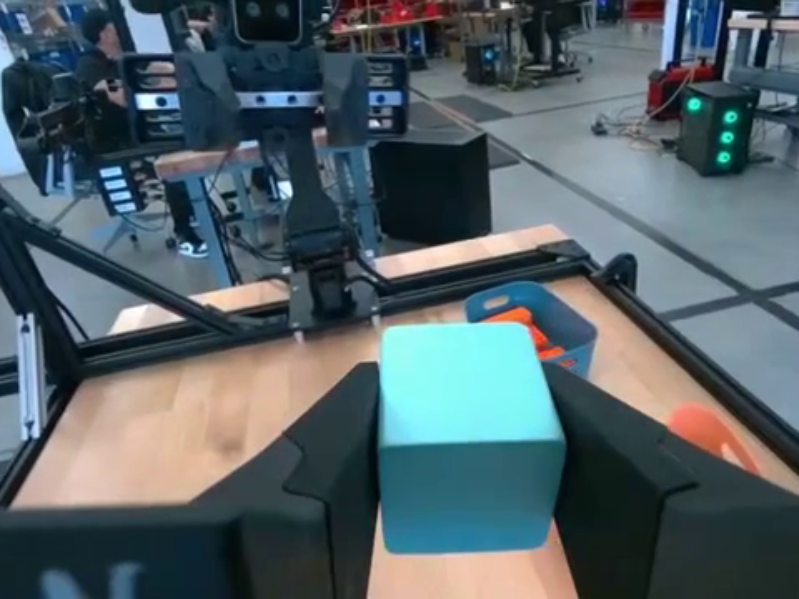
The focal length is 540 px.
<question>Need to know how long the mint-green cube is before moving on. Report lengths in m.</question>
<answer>0.041 meters.</answer>
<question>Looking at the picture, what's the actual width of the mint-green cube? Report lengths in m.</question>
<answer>0.029 meters.</answer>
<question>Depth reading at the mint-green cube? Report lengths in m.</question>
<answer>0.084 meters.</answer>
